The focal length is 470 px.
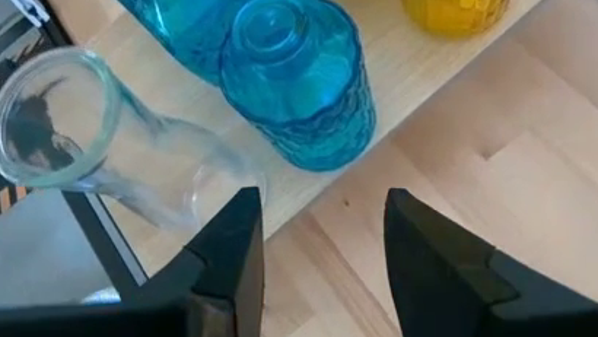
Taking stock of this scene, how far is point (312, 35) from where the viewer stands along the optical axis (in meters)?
0.182

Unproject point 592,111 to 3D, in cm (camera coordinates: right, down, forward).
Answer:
(23.7, -4.6, 38.4)

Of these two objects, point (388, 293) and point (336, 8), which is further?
point (388, 293)

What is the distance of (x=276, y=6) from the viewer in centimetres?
17.7

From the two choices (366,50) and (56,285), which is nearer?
(366,50)

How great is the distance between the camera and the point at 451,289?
0.075 metres

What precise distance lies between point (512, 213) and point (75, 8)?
515 mm

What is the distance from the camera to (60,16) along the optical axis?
0.548 m

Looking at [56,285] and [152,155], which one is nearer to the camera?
[152,155]

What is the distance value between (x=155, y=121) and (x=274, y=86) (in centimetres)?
4.9

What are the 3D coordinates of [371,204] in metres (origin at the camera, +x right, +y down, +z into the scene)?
(0.061, 0.030, 0.412)

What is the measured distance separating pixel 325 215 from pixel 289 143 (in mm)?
206

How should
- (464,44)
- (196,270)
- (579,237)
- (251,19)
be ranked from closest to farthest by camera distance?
1. (196,270)
2. (251,19)
3. (464,44)
4. (579,237)

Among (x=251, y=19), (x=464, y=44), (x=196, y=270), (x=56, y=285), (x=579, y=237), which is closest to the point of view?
(x=196, y=270)

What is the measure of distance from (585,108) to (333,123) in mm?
283

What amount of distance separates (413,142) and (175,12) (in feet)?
0.867

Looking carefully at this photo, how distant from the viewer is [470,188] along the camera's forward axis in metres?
0.395

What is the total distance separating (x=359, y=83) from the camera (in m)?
0.204

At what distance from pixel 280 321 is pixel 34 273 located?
1.230 m

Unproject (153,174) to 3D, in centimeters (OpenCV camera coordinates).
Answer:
(-5.8, 0.2, 18.9)

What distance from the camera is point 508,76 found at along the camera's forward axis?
0.407 m

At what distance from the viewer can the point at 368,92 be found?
0.231m

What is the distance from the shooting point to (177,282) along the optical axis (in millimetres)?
70
